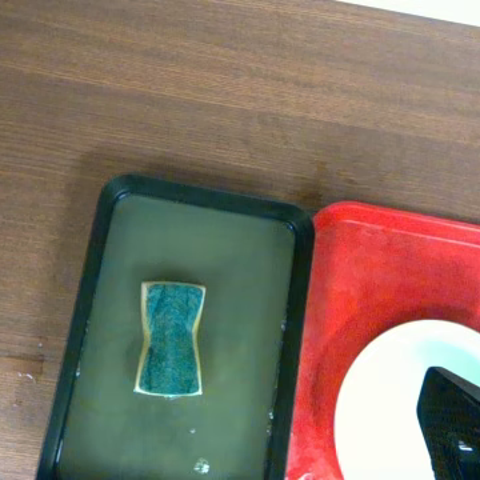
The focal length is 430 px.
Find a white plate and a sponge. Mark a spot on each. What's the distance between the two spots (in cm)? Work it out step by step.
White plate: pixel (382, 448), depth ≈ 37.8 cm
Sponge: pixel (174, 300), depth ≈ 36.3 cm
Difference in the image plane ≈ 22.5 cm
Depth difference = 37.8 - 36.3 = 1.5 cm
Straight-line distance = √(difference in the image plane² + depth difference²) = √(22.5² + 1.5²) = 22.5 cm
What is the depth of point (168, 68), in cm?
44.2
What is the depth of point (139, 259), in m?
0.393
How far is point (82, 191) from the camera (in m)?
0.408
